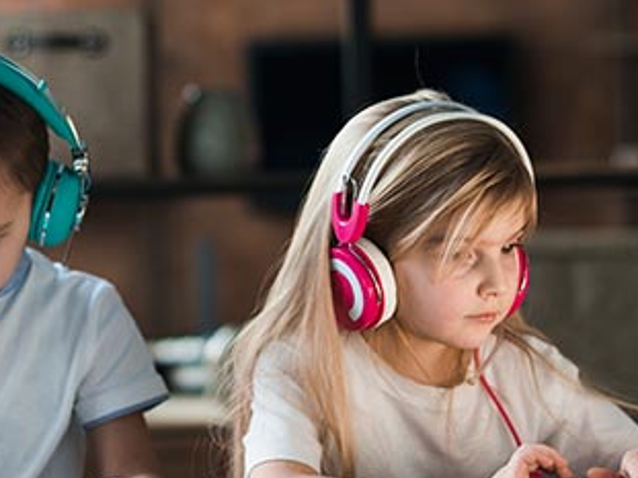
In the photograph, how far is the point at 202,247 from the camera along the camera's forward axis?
5231 mm

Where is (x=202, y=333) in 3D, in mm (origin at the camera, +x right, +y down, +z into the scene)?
(-367, 296, 4786)

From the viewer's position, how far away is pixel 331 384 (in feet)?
4.58

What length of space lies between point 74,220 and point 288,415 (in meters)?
0.29

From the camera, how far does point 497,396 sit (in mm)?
1497

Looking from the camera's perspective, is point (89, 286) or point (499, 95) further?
point (499, 95)

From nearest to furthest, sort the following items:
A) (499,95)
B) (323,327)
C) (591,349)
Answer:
(323,327) < (591,349) < (499,95)

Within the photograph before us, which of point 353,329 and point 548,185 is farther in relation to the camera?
point 548,185

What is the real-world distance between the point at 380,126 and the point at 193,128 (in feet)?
4.57

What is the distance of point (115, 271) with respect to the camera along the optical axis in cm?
540

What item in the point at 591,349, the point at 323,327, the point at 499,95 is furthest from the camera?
the point at 499,95

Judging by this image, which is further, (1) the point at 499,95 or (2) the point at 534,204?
(1) the point at 499,95

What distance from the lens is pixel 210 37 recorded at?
556 centimetres

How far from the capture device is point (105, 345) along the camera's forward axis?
5.00 feet

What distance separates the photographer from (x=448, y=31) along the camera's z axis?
5622 millimetres

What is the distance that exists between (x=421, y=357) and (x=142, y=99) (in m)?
1.55

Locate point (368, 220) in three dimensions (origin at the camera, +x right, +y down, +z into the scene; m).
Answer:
(0.04, -0.02, 1.40)

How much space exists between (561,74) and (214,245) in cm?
141

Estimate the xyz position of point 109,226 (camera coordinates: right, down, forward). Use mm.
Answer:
(-741, -44, 5409)

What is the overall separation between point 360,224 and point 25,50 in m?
1.62

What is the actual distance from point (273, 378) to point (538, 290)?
121 cm

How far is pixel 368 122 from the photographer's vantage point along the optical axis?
1447mm

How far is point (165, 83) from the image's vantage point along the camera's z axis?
5521 millimetres
